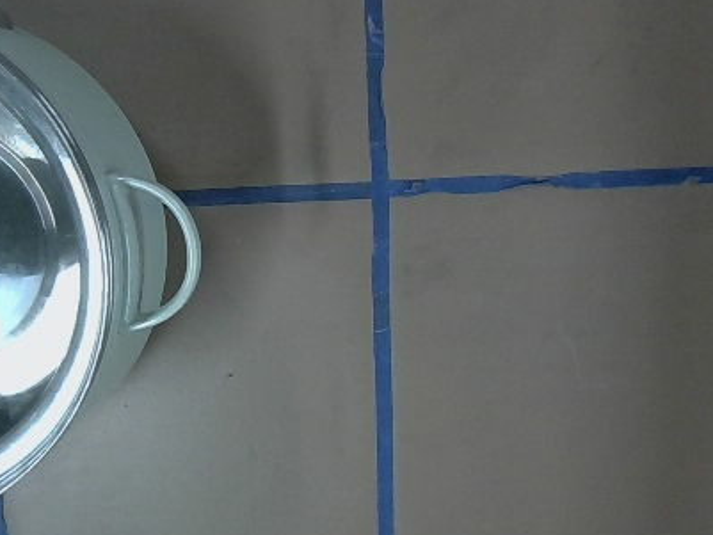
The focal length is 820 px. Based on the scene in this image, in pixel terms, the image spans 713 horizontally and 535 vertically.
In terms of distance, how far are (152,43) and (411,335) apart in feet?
0.74

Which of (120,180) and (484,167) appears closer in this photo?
(120,180)

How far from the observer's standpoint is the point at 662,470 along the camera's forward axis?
513mm

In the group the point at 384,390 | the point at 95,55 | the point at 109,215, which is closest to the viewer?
the point at 109,215

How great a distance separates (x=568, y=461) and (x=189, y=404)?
9.14 inches

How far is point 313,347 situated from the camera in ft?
1.62

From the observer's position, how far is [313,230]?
0.48m

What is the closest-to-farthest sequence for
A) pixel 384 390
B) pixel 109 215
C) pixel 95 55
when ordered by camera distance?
pixel 109 215 < pixel 95 55 < pixel 384 390

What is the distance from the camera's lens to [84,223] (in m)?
0.35

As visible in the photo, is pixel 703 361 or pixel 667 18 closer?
pixel 667 18

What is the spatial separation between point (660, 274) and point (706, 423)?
0.10m

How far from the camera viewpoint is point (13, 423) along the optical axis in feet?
1.21

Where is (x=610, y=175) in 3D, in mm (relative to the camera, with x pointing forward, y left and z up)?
(483, -144, 53)

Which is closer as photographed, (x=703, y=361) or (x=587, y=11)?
(x=587, y=11)

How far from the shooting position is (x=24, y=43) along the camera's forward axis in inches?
14.81

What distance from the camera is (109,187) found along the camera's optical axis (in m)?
0.36

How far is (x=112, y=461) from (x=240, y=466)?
8.0 cm

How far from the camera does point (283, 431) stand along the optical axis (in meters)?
0.50

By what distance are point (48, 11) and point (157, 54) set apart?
0.217ft

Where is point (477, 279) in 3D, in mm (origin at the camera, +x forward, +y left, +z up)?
(490, -70, -7)

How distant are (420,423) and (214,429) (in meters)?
0.13

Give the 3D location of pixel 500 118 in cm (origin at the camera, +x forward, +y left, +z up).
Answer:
(47.5, -8.1, 8.5)

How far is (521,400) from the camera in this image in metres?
0.50
